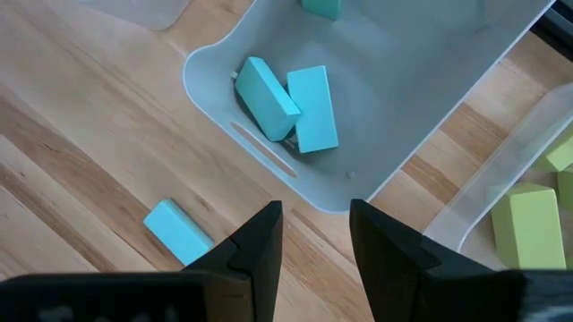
Question: How far is the light blue rectangular block seen at (309, 89) from the end of the gripper fingers in centimetres? Digits only.
Answer: 12.6

Question: From where the fingers are now, what move reaches the yellow-green block seen at (524, 213)? Give all three directions. Use centimetres. Digits only. Positive means left and up and forward.
Answer: (-15.2, -4.9, +8.0)

